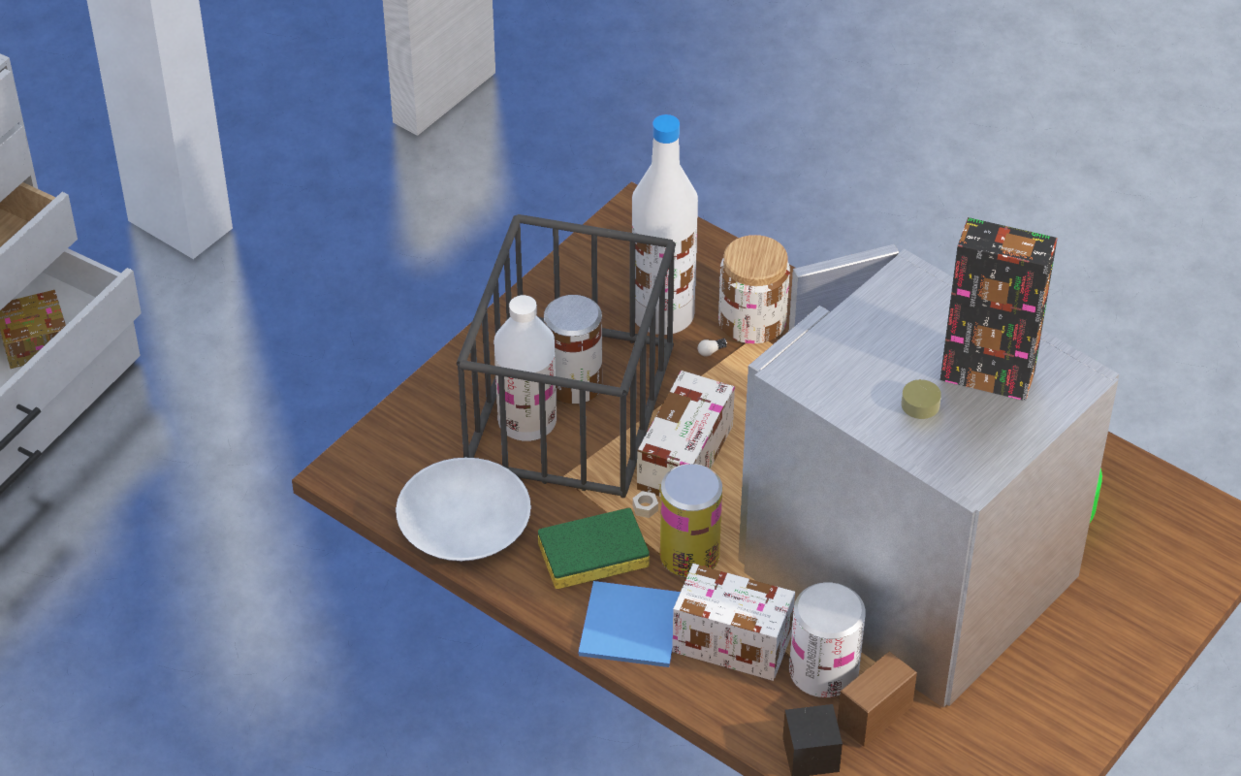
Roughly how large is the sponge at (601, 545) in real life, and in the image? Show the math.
Actual size ≈ 11.2 cm
Opposite edges: (544, 560), (642, 536)
Size in pixels = √((642 - 544)² + (560 - 536)²) = 101 px
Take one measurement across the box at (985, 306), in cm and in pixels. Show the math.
Actual size ≈ 9.1 cm
Opposite edges: (951, 301), (1043, 316)
Size in pixels = √((1043 - 951)² + (316 - 301)²) = 93 px
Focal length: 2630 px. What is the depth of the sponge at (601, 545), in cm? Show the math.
Distance = focal length · actual size / size in pixels = 2630 · 11.2 / 101 = 291.6 cm
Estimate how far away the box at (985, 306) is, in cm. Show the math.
Distance = focal length · actual size / size in pixels = 2630 · 9.1 / 93 = 257.3 cm
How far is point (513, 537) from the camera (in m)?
2.894
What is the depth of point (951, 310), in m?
2.581
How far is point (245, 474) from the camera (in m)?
4.011
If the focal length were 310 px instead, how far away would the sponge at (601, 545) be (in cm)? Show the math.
Distance = focal length · actual size / size in pixels = 310 · 11.2 / 101 = 34.4 cm
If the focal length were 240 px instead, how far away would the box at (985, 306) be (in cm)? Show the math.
Distance = focal length · actual size / size in pixels = 240 · 9.1 / 93 = 23.5 cm
